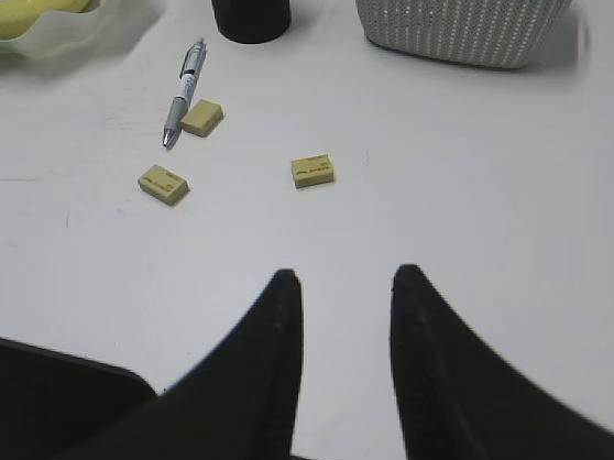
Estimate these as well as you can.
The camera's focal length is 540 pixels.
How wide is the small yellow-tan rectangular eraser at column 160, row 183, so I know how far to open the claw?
2.3 cm
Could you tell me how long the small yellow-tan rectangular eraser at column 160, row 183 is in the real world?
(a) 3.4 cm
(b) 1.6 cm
a
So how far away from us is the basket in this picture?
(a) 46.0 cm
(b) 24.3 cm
a
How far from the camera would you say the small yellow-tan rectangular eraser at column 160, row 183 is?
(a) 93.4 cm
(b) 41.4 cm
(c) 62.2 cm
b
